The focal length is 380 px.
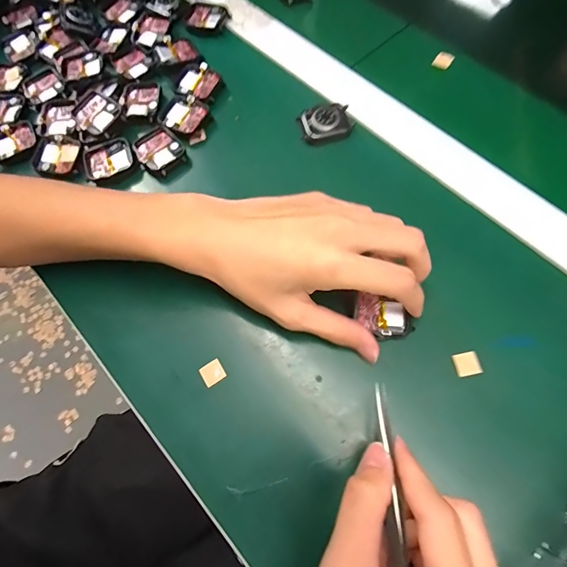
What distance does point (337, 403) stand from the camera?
256 mm

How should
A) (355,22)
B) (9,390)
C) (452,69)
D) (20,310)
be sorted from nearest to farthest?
(452,69) < (355,22) < (9,390) < (20,310)

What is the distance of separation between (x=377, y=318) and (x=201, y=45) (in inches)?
13.17

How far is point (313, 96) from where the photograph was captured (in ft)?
1.120

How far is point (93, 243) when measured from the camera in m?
0.263

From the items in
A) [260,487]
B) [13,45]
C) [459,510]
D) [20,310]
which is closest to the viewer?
[459,510]

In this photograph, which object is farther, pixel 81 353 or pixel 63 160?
pixel 81 353

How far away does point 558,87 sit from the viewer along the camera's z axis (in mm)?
882

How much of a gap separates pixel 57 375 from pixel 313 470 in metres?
1.029

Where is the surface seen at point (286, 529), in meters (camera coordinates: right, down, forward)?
(0.002, 0.153, 0.229)

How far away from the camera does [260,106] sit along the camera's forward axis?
35.4 centimetres

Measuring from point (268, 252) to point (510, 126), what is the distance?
801 millimetres

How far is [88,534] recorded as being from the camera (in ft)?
1.111

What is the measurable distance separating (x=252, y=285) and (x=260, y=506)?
0.141 meters

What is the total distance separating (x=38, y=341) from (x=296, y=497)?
1094 mm

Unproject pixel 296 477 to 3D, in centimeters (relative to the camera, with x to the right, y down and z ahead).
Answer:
(0.9, 12.7, 24.1)

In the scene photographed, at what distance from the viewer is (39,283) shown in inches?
45.48

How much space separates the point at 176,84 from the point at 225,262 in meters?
0.227

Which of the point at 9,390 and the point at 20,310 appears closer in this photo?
the point at 9,390

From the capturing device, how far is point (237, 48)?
0.379 metres

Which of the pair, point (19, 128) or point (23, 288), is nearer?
point (19, 128)

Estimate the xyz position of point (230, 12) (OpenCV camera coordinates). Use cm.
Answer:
(-5.6, -28.7, 40.7)

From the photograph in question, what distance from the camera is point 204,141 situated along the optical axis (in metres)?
0.353
